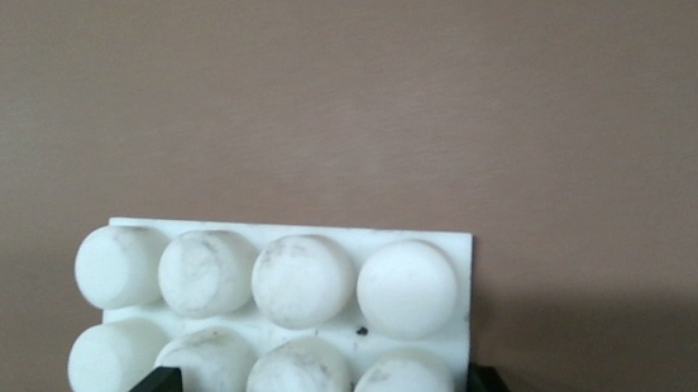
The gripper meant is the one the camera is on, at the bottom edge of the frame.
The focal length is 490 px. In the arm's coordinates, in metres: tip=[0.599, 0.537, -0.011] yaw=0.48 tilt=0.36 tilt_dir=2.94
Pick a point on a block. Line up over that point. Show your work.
Block: at (316, 340)
Going straight down, the gripper lands at: (328, 374)
Error right in the picture ~ 0.002 m
Error up in the picture ~ 0.015 m
Picture right, in the arm's axes = (cos(yaw), sin(yaw)) = (cos(0.48), sin(0.48)) = (0.887, 0.462)
Picture up, in the arm's axes = (-sin(yaw), cos(yaw)) = (-0.462, 0.887)
Move = error right * picture right + error up * picture up = 0.002 * (0.887, 0.462) + 0.015 * (-0.462, 0.887) = (-0.005, 0.014) m
Target = tip + move = (0.599, 0.537) + (-0.005, 0.014) = (0.594, 0.551) m
Distance to move = sqrt((-0.005)**2 + 0.014**2) = 0.015 m
Lined up before the move (within 0.02 m)? 0.015 < 0.02, so yes
